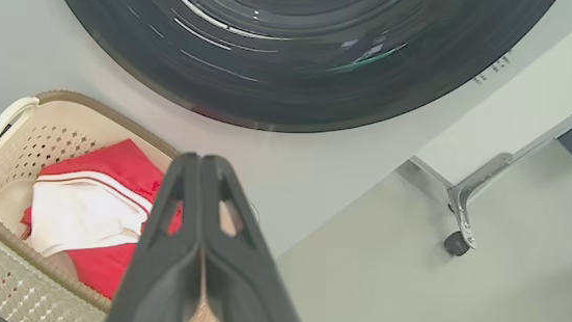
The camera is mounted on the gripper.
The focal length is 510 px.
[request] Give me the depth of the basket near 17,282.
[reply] 413 mm
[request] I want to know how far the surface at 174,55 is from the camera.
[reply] 488 mm
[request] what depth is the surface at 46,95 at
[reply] 504 mm
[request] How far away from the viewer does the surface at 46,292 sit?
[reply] 417 mm
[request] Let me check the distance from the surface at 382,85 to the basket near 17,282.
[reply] 368 mm
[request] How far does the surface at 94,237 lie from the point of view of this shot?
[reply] 499 mm
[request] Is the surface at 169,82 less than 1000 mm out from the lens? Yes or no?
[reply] Yes
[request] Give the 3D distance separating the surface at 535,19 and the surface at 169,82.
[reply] 322 mm
